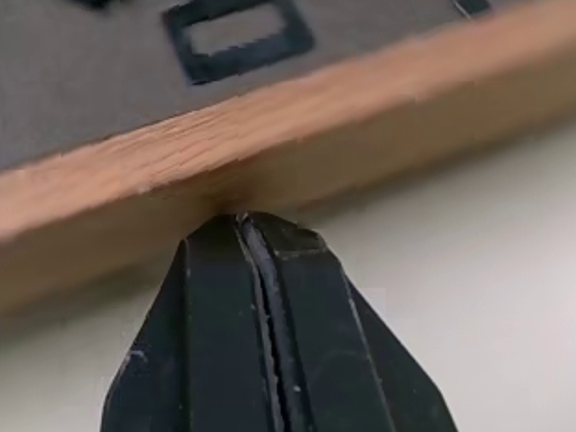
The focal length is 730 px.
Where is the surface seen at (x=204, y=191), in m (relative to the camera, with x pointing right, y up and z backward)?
(-0.011, 0.003, -0.094)

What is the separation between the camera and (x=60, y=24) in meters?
0.105

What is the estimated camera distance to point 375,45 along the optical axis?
0.105m

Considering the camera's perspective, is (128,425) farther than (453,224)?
No

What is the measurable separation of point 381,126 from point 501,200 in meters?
0.039

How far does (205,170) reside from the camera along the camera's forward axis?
9.0 centimetres

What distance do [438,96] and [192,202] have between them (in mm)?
36

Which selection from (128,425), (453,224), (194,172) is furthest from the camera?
(453,224)

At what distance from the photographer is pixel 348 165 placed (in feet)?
0.344

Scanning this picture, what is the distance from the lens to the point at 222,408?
6.2 cm

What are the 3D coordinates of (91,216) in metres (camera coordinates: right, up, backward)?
(-0.024, 0.000, -0.088)

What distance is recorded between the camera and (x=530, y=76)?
0.107m

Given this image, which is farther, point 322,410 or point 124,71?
point 124,71

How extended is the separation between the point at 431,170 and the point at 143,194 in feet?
0.192

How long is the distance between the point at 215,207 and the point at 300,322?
0.032 meters

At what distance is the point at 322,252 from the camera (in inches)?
3.09

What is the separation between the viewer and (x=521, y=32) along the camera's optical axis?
0.346 feet

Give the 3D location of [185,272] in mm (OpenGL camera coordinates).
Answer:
(-11, -6, -76)

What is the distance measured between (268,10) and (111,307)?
0.053 meters

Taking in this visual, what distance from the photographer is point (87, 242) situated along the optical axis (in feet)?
0.303

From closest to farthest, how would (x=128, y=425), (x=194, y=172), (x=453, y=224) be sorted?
(x=128, y=425) < (x=194, y=172) < (x=453, y=224)
